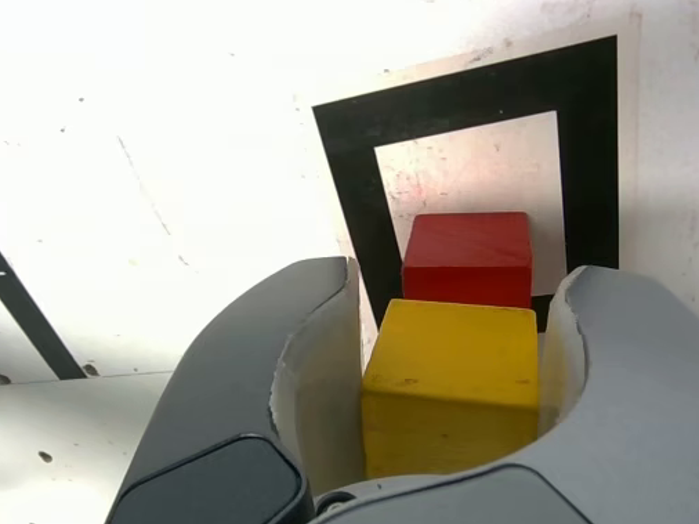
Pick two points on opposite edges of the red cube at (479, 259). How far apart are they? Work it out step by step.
True size ~ 4.0 cm
Endpoints: (405, 259), (532, 259)
Apparent size = 532 - 405 = 127 px
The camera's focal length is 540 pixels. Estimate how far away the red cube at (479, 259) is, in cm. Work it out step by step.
Depth = focal length * true size / apparent size = 540 * 4.0 / 127 = 17.0 cm
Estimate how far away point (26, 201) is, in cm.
23.3
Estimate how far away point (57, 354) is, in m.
0.287
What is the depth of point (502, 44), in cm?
16.4
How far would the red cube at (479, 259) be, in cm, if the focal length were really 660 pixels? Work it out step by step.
Depth = focal length * true size / apparent size = 660 * 4.0 / 127 = 20.8 cm
